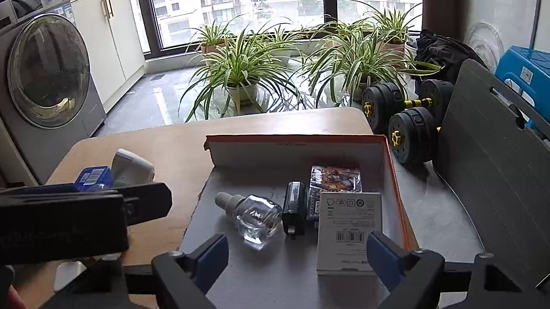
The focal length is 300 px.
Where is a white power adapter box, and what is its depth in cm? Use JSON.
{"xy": [349, 217], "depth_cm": 26.6}
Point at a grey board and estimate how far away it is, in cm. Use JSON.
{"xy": [531, 204], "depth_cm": 48.9}
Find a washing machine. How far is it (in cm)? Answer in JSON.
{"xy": [52, 116], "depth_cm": 89.3}
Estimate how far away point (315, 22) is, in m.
1.76
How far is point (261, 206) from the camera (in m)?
0.30
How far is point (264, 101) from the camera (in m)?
1.27
